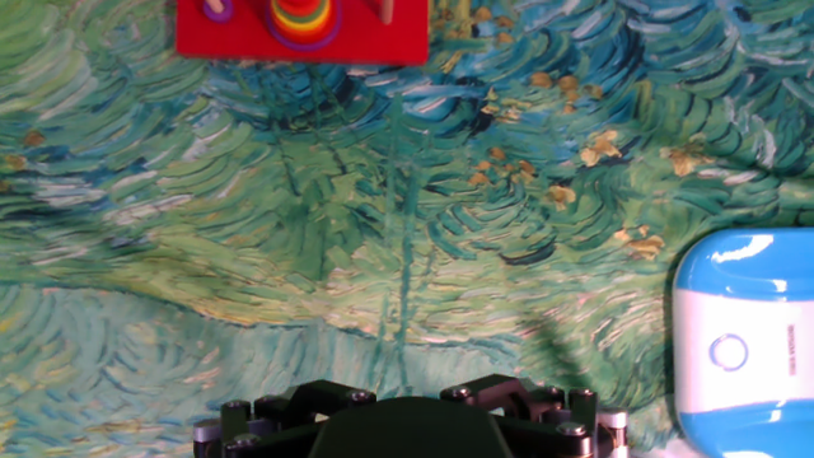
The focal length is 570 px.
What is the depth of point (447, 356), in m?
0.43
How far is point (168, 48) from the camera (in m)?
0.42
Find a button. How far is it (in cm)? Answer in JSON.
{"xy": [728, 350], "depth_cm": 41.6}
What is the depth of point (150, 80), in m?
0.42
